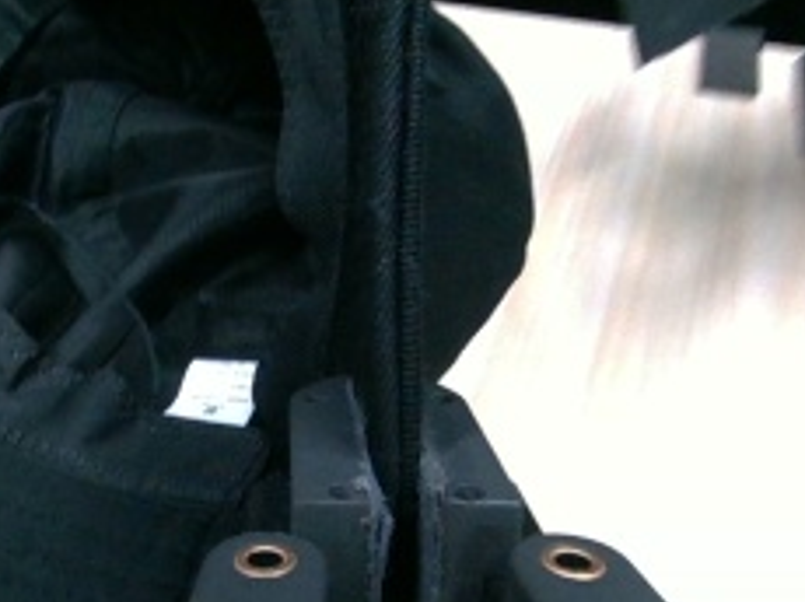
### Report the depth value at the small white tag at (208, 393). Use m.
Close to 0.209 m.

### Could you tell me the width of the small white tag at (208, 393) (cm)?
Approximately 2.0 cm.

